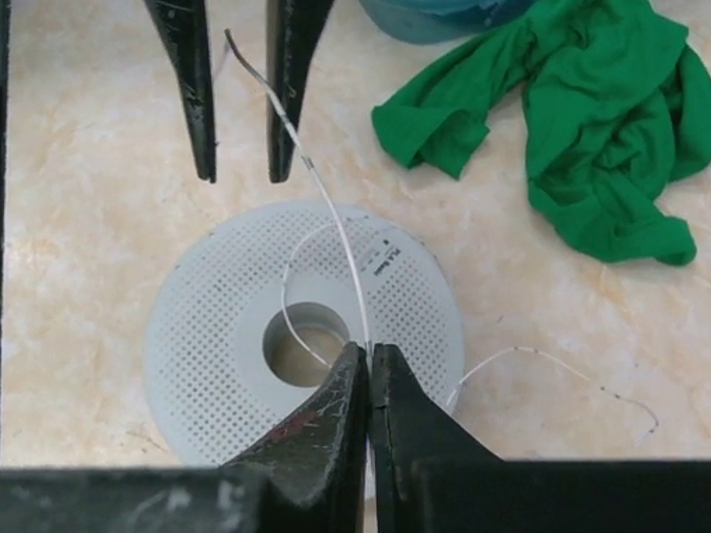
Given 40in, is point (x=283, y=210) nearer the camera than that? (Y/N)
Y

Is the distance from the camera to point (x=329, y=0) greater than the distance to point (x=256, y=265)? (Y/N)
N

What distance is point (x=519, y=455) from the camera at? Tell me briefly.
I'd estimate 16.8in.

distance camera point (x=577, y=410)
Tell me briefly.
17.3in or so.

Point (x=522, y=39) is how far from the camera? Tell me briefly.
Its depth is about 19.2in.

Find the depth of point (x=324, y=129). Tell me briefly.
20.3in or so.

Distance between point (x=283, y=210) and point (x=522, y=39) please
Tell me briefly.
9.8in or so.

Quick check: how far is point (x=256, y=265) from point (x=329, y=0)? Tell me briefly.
Close to 10.5in.

